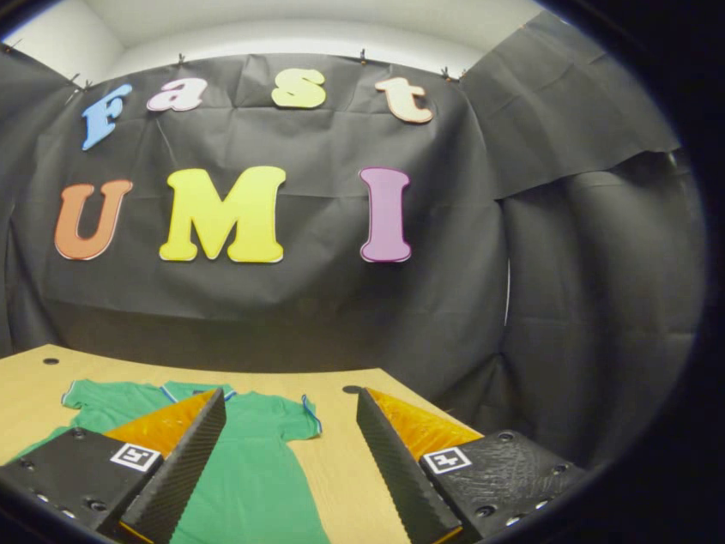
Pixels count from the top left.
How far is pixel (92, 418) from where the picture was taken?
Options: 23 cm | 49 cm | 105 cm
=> 23 cm
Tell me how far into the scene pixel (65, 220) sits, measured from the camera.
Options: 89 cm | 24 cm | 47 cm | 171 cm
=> 47 cm
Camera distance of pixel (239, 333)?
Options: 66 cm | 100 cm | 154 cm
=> 66 cm
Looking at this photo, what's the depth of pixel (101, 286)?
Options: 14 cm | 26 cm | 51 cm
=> 51 cm
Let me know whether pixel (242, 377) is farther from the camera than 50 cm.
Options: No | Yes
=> Yes
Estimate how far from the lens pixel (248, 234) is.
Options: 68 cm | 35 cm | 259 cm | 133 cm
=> 68 cm
